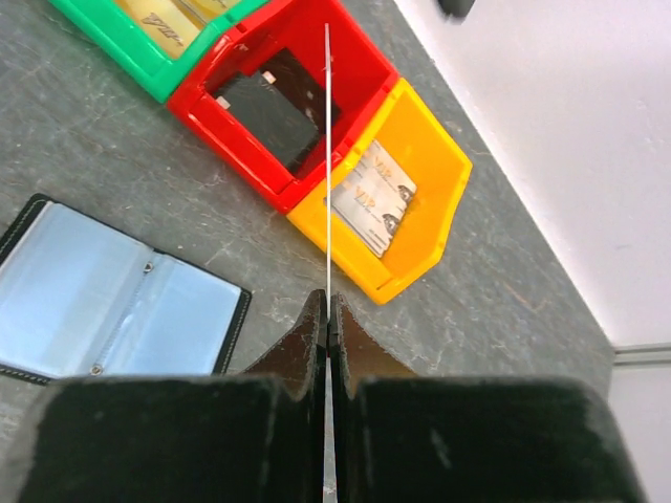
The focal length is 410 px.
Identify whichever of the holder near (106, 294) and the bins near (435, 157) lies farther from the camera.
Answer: the bins
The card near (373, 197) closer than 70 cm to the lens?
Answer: yes
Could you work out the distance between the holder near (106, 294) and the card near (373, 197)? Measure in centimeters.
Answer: 25.9 cm
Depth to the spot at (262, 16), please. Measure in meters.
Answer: 0.305 m
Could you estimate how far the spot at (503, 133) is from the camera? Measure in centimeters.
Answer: 63.6 cm
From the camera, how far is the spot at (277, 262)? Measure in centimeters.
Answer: 34.9 cm
